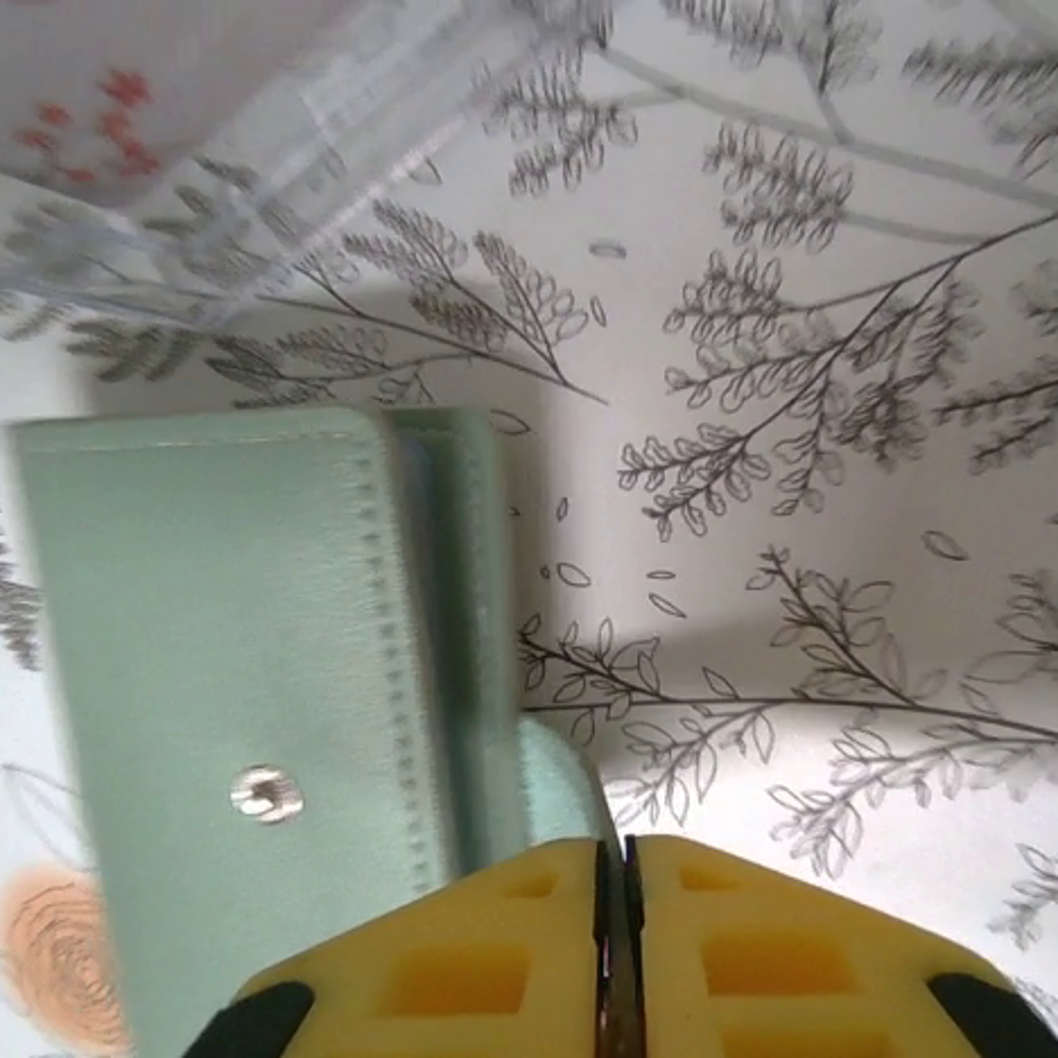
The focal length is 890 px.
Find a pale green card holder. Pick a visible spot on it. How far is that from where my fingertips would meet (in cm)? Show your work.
Where the fingertips would meet: pixel (616, 878), depth ≈ 9.3 cm
Pale green card holder: pixel (274, 586), depth ≈ 11.2 cm
Ahead = object depth − fingertip depth = 11.2 − 9.3 = 1.9 cm
Right of the fingertips ≈ -4.3 cm
Down from the fingertips ≈ -3.0 cm
Distance = √(ahead² + right² + down²) = √(1.9² + (-4.3)² + (-3.0)²) = 5.6 cm
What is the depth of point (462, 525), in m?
0.12
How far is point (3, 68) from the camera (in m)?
0.10
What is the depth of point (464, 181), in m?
0.12
